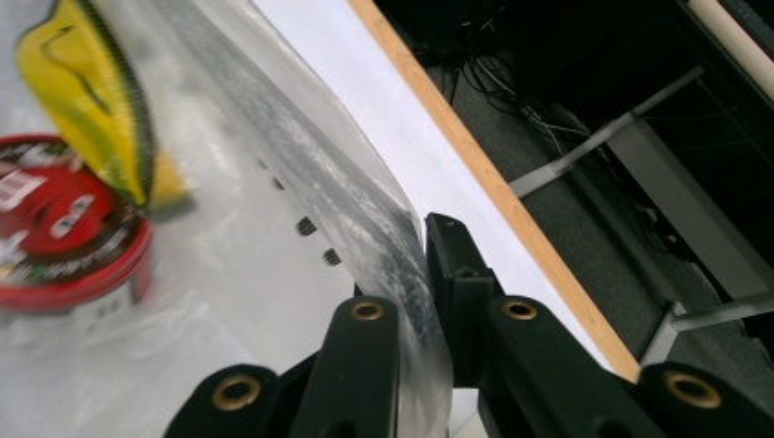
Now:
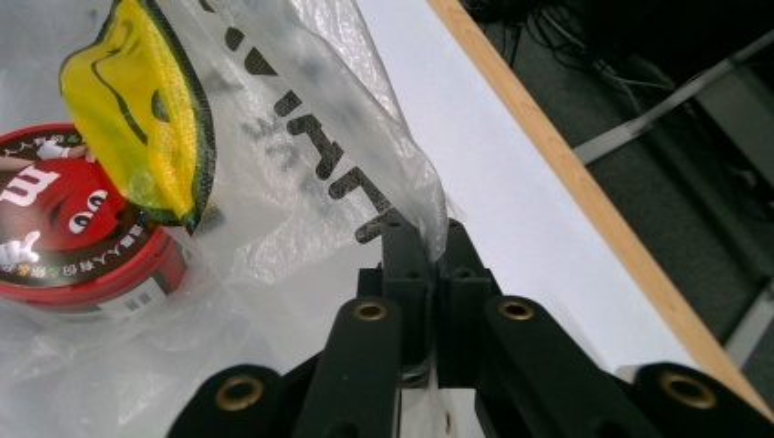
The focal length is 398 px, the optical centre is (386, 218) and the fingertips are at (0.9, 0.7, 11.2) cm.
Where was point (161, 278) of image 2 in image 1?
[134, 285]
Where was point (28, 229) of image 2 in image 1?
[11, 231]
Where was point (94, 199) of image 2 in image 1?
[77, 206]
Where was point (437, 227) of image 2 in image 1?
[417, 229]
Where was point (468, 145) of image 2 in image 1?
[417, 172]
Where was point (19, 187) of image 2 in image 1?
[3, 190]
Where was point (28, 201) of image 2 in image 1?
[12, 204]
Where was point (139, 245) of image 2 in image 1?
[120, 250]
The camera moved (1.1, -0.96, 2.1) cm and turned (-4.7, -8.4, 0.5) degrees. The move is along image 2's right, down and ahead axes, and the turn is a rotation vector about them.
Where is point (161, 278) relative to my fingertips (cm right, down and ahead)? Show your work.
Match in image 1: (134, 285)
Lens distortion: small
With the camera's turn undone = (134, 285) rotated by (4.7, 8.4, -0.5) degrees = (212, 250)
Parallax in x = 212 - 161 = 51 px
Pixels from centre = 212 - 386 = -174 px
Depth = (focal length * move right - pixels from centre * move ahead) / parallax = (398 * 1.1 - (-174) * 2.1) / 51 = (437.8 - (-365.4)) / 51 = 803.2 / 51 = 15.7 cm
Right of the camera = (x - centre x) * depth / focal length = (161 - 386) * 15.7 / 398 = -8.9 cm
Down from the camera = (y - centre y) * depth / focal length = (278 - 218) * 15.7 / 398 = 2.4 cm
From the fingertips = (right, down, depth) - fingertips = (-8.9, 2.4, 15.7) - (0.9, 0.7, 11.2) = (-9.8, 1.7, 4.5) cm
Is that point where the fingertips would close? no
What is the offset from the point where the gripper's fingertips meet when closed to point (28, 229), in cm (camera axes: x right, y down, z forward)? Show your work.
Match in image 1: (11, 231)
Lens distortion: small
With the camera's turn undone = (11, 231) rotated by (4.7, 8.4, -0.5) degrees = (108, 201)
Parallax in x = 108 - 28 = 80 px
Pixels from centre = 108 - 386 = -278 px
Depth = (focal length * move right - pixels from centre * move ahead) / parallax = (398 * 1.1 - (-278) * 2.1) / 80 = (437.8 - (-583.8)) / 80 = 1021.6 / 80 = 12.8 cm
Right of the camera = (x - centre x) * depth / focal length = (28 - 386) * 12.8 / 398 = -11.5 cm
Down from the camera = (y - centre y) * depth / focal length = (229 - 218) * 12.8 / 398 = 0.4 cm
From the fingertips = (right, down, depth) - fingertips = (-11.5, 0.4, 12.8) - (0.9, 0.7, 11.2) = (-12.4, -0.3, 1.6) cm
Is that point where the fingertips would close? no
